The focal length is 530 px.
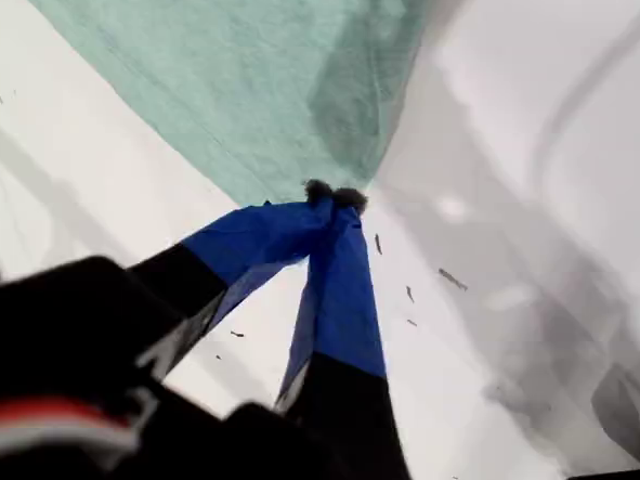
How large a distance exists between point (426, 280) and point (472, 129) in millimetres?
77

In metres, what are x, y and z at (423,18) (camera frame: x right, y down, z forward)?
(0.043, -0.092, 0.223)

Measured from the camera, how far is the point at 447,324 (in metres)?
0.267

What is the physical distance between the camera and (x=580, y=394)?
248 millimetres

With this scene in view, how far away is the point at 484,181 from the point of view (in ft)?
0.768

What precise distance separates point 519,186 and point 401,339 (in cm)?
10.3

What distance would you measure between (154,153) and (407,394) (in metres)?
0.204

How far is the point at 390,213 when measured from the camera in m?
0.261

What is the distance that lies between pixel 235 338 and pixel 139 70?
0.566 feet

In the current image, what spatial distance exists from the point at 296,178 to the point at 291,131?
24 millimetres

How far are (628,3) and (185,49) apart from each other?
0.674 feet

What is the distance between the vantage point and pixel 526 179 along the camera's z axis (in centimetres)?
22.5

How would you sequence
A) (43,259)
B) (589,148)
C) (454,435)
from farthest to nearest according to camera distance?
1. (43,259)
2. (454,435)
3. (589,148)

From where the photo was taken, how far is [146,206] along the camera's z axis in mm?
340

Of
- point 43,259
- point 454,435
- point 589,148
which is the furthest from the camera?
point 43,259

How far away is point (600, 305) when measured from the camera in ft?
0.753

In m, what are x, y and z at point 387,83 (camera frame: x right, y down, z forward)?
(0.030, -0.070, 0.239)

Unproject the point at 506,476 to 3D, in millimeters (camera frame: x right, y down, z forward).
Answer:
(98, 124, 283)

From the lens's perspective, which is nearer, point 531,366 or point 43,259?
point 531,366

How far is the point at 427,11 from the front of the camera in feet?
0.725

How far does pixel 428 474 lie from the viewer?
0.308m

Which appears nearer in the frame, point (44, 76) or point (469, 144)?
point (469, 144)
